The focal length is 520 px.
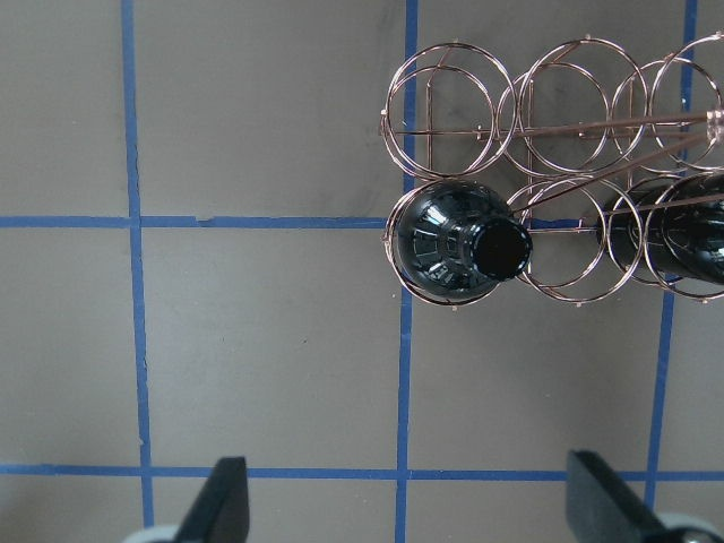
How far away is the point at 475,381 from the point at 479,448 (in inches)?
2.62

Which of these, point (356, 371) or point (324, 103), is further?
point (356, 371)

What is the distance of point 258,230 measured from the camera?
47.1 cm

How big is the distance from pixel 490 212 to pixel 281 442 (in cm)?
32.4

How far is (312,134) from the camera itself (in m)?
0.46

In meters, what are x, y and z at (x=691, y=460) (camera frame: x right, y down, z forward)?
(0.310, 0.185, 0.499)

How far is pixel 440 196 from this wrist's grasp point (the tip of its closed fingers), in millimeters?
182

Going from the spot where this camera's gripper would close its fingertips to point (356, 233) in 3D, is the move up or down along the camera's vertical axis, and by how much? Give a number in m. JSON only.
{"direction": "up", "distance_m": 0.091}

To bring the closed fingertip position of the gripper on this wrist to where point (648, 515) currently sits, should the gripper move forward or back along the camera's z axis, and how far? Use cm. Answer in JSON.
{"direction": "back", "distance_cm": 4.9}

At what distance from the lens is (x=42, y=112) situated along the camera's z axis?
45.7 cm

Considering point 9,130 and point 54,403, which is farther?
point 54,403

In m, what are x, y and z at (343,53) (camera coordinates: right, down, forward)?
(-0.022, -0.185, 0.450)

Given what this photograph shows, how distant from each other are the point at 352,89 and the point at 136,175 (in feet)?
0.68

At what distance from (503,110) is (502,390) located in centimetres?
25.6

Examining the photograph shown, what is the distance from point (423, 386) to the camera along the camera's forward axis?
49.0 cm

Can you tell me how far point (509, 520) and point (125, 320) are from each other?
0.41 meters

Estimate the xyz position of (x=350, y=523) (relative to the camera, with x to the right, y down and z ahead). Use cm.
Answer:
(-1.8, 24.9, 51.0)

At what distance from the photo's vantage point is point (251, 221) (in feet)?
1.54

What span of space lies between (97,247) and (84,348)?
98 millimetres

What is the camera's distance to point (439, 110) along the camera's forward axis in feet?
1.50

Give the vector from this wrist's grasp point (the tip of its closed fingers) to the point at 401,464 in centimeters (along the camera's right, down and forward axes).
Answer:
(2.0, 12.8, 34.2)

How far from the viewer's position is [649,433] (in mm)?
495

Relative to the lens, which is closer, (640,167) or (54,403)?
(640,167)

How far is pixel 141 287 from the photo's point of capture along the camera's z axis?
1.570 feet

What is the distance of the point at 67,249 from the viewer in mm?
474
